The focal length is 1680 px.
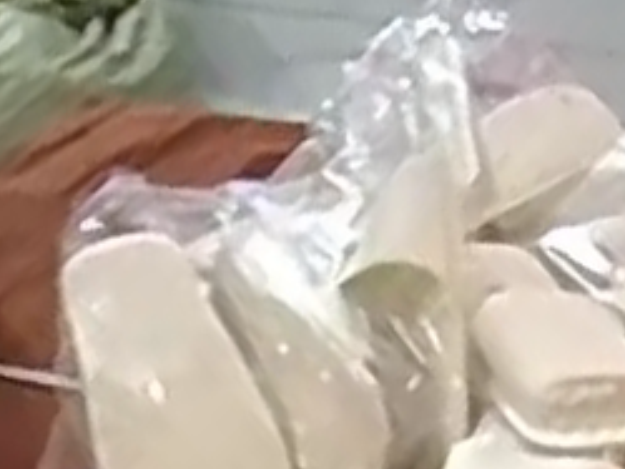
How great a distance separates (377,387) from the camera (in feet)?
3.031

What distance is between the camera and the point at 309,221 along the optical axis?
3.613 feet

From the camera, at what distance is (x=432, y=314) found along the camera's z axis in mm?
969

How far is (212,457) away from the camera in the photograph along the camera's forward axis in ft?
3.172

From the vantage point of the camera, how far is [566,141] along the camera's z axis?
1149mm

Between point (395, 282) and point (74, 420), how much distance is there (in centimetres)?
20.2

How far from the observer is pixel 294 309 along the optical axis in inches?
38.10

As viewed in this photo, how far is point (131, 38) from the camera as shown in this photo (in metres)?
2.638

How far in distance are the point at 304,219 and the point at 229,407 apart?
16.6 cm

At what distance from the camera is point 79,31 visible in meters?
2.604

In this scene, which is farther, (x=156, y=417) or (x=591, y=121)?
(x=591, y=121)

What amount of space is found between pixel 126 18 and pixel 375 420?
5.938 feet

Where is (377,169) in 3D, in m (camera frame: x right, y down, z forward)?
(0.043, -0.043, 1.120)

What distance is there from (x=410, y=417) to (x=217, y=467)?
4.62 inches

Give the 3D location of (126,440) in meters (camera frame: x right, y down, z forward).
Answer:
(-0.104, 0.117, 0.978)

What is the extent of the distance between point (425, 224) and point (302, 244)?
4.72 inches

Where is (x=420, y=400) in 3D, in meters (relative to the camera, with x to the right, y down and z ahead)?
(0.059, 0.091, 0.924)

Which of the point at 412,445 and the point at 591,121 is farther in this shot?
the point at 591,121

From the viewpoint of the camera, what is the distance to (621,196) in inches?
47.48

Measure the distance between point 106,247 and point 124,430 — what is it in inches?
5.42
